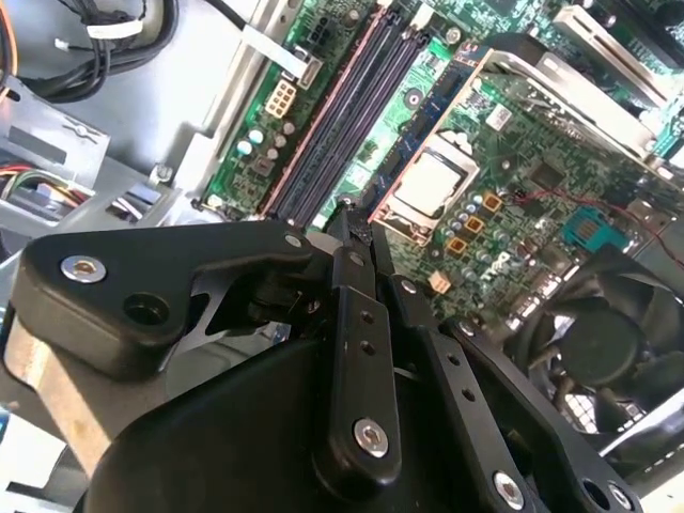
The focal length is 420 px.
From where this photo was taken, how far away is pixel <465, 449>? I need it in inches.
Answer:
2.7
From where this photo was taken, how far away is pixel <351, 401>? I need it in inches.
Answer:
2.7
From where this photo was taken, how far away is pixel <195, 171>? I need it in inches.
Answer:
10.6
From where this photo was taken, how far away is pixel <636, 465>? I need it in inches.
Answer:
7.7
